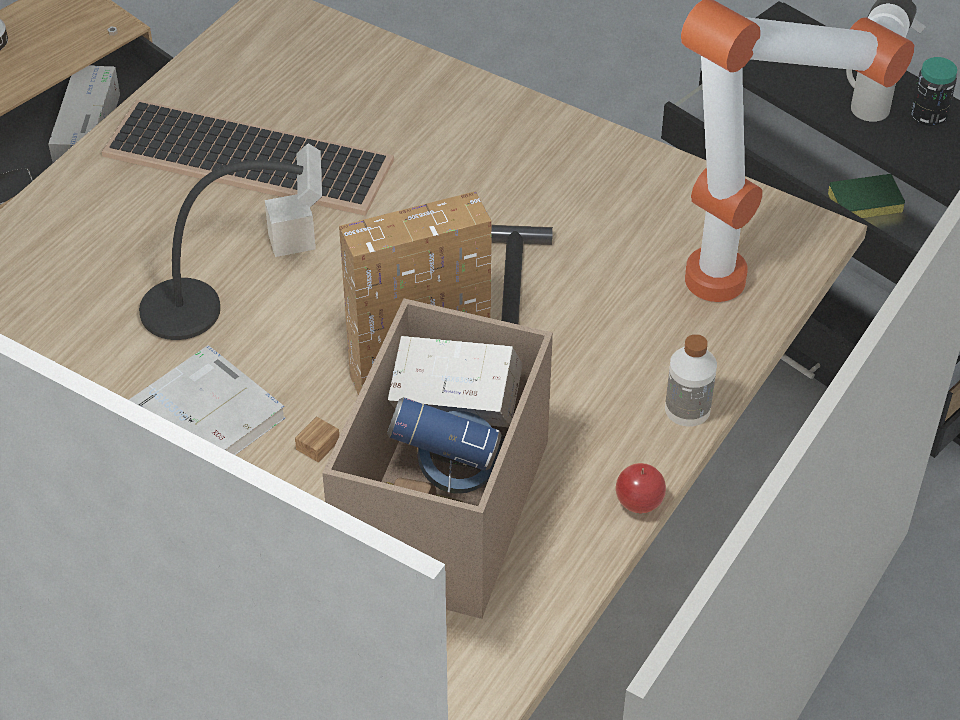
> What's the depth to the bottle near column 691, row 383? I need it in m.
2.53 m
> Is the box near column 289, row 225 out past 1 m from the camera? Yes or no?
yes
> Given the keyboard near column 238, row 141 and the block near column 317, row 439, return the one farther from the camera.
the keyboard
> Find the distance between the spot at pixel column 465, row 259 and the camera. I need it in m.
2.48 m
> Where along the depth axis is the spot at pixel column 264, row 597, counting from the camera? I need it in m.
2.01 m
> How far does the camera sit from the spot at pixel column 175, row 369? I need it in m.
2.63 m
